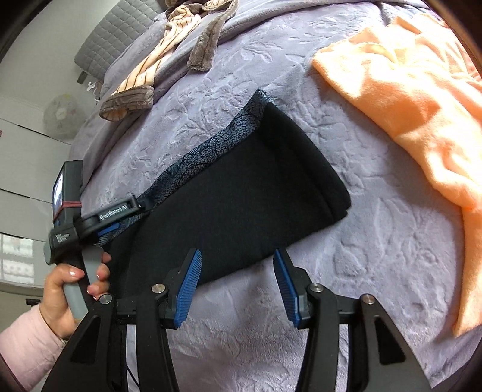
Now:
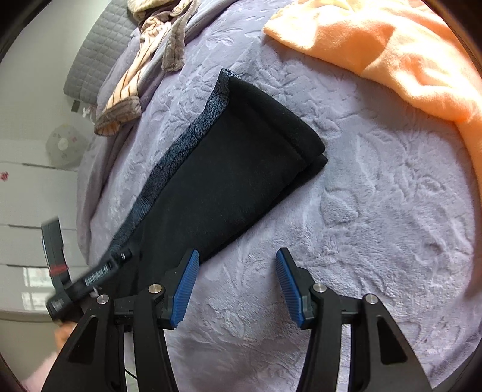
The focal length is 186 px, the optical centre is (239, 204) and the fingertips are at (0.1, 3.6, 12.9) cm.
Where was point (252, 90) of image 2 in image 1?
[289, 123]
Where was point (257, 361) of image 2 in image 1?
[244, 379]
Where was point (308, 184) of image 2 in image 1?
[323, 232]
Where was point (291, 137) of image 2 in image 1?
[320, 183]
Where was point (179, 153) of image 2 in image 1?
[194, 164]
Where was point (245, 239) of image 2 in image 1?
[254, 271]
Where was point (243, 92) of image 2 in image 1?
[279, 122]
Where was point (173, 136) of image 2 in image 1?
[188, 143]
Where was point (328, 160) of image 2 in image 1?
[348, 214]
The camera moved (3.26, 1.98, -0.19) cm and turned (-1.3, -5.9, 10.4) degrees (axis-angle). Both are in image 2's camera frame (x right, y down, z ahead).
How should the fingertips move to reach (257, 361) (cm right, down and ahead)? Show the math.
In image 1: (244, 379)
Lens distortion: too large to triangulate
Estimated depth ≈ 12.2 cm
Right of the camera ≈ 1.6 cm
Down from the camera ≈ 14.2 cm
From the fingertips = (right, down, depth) - fingertips = (1.6, 14.2, 12.2) - (0.1, 3.6, 12.9) = (1.5, 10.6, -0.7) cm
Between the fingers? no
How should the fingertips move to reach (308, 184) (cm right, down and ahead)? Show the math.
In image 1: (323, 232)
Lens distortion: too large to triangulate
Estimated depth ≈ 11.9 cm
Right of the camera ≈ 4.7 cm
Down from the camera ≈ -1.4 cm
From the fingertips = (right, down, depth) - fingertips = (4.7, -1.4, 11.9) - (0.1, 3.6, 12.9) = (4.6, -5.0, -1.0) cm
Between the fingers? no
